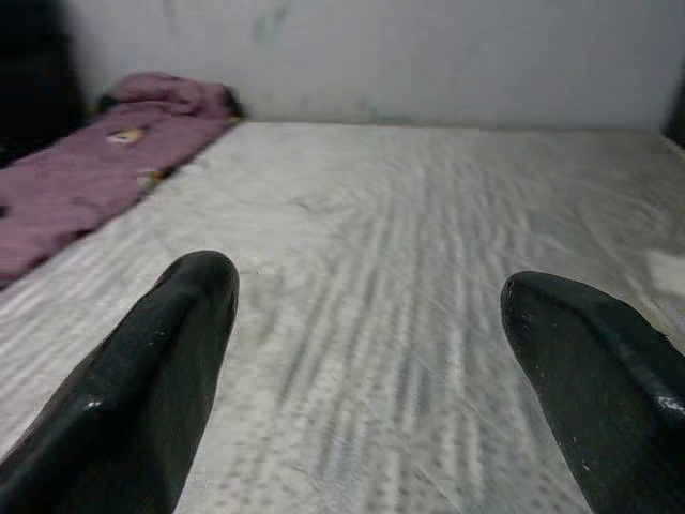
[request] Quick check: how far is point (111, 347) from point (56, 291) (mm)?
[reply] approx 800 millimeters
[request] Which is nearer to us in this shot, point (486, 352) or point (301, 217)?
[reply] Point (486, 352) is the nearer one.
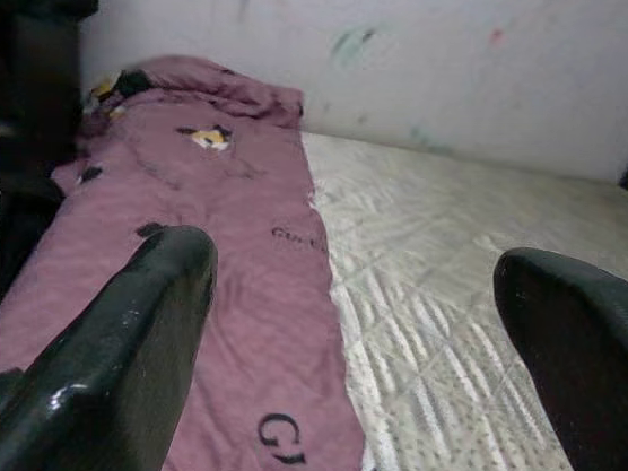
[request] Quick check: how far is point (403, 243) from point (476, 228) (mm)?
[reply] approx 249 millimeters
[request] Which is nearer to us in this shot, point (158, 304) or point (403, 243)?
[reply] Point (158, 304) is the nearer one.
